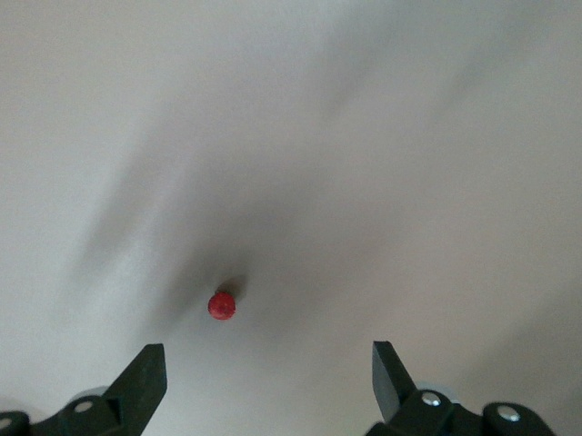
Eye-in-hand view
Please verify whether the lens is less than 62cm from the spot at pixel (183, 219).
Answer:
Yes.
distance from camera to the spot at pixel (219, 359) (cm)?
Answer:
Approximately 44.7cm.
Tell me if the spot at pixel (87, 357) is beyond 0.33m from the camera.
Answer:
Yes.
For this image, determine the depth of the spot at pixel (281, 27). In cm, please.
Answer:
Approximately 30.3cm.
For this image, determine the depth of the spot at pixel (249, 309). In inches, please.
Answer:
Approximately 16.4in.
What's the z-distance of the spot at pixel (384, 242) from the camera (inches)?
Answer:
Approximately 15.0in.
